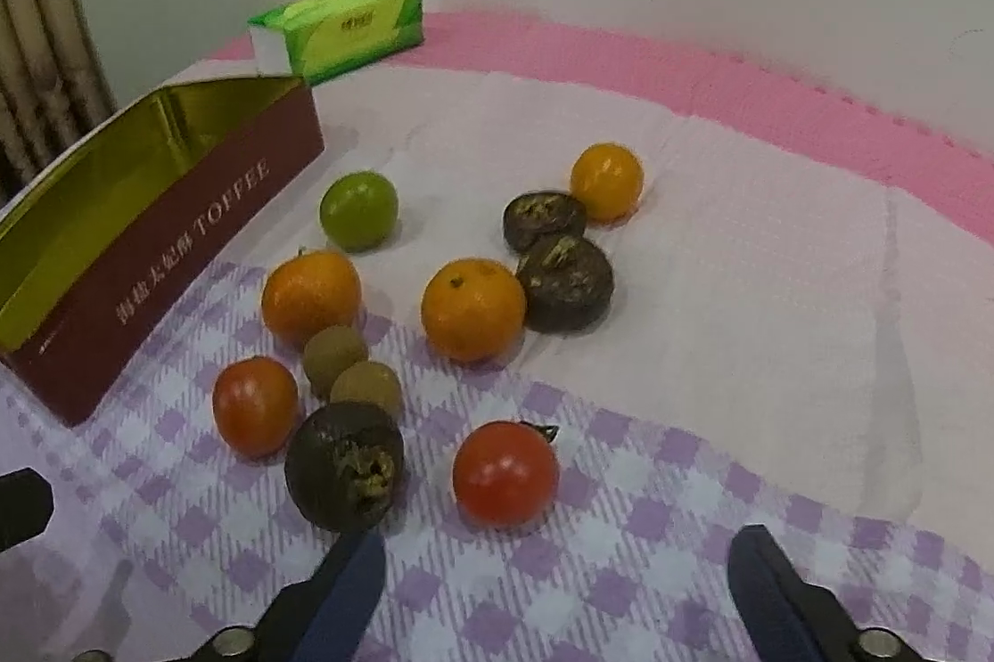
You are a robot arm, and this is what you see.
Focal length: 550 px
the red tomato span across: 0.031 m
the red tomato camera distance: 0.153 m
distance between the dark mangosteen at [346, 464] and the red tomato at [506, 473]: 0.045 m
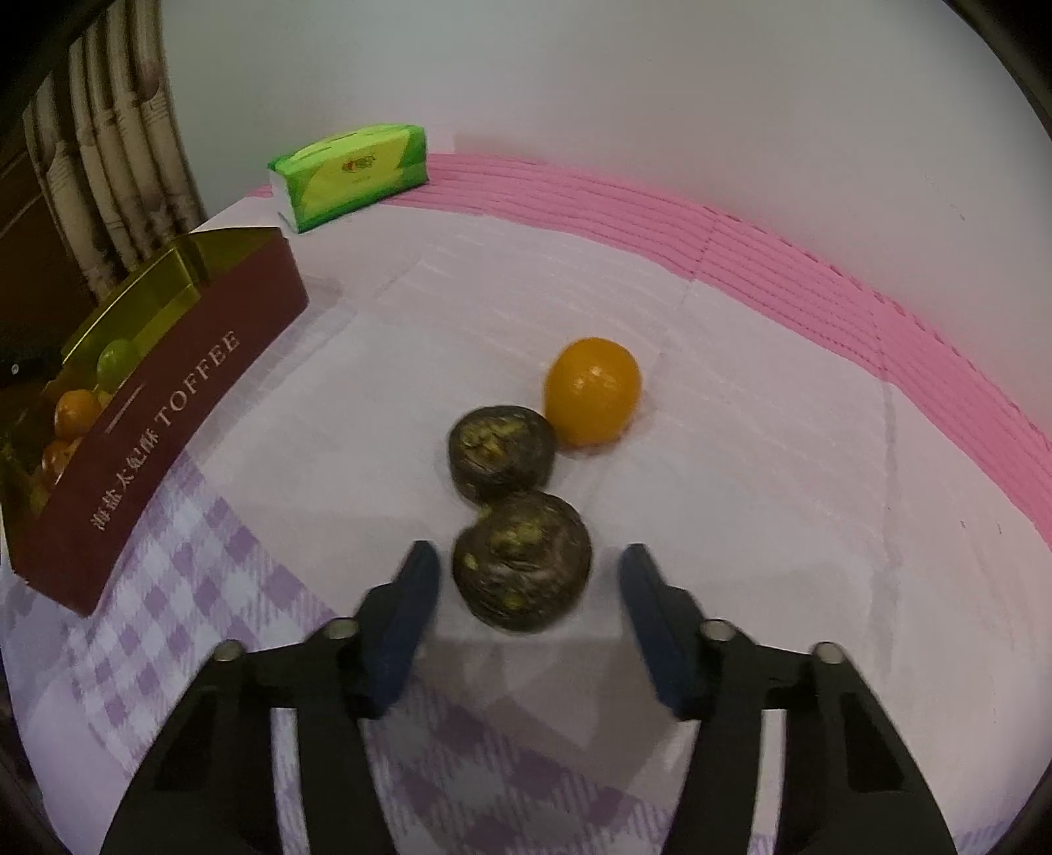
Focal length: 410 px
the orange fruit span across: 0.035 m
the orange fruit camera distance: 0.132 m
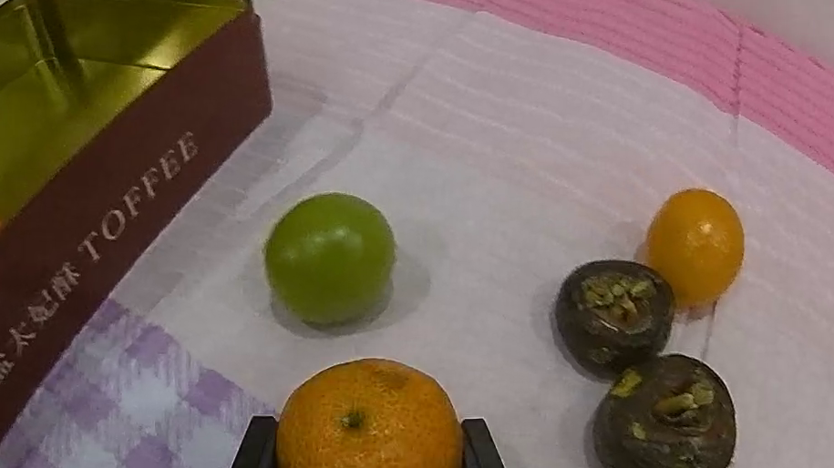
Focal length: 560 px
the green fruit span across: 0.036 m
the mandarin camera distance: 0.099 m
